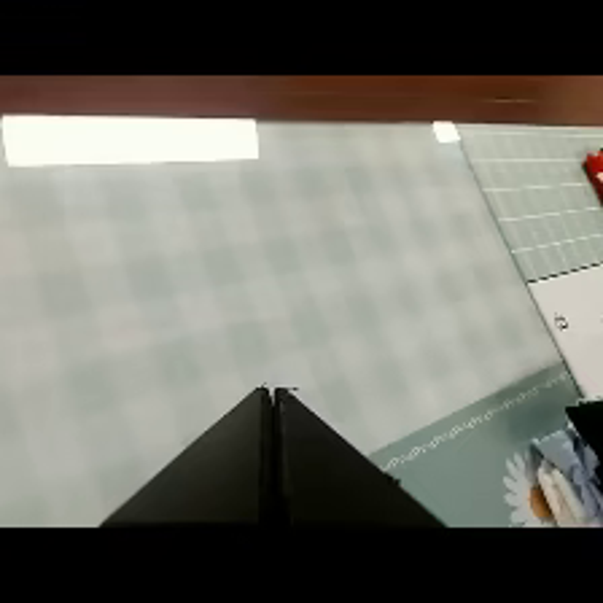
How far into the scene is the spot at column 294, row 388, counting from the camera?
The depth of the spot at column 294, row 388 is 605 millimeters.
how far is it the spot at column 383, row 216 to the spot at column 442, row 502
The spot at column 383, row 216 and the spot at column 442, row 502 sit about 333 millimeters from each other.
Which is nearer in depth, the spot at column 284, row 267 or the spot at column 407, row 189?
Looking at the spot at column 284, row 267 and the spot at column 407, row 189, what sits nearer the lens is the spot at column 284, row 267.
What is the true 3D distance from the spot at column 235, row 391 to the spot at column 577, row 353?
In the real scene, the spot at column 235, row 391 and the spot at column 577, row 353 are separated by 535 millimeters, point to point.
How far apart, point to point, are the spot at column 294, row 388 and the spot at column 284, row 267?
A string stretched from the spot at column 294, row 388 to the spot at column 284, row 267 would measure 128 millimeters.
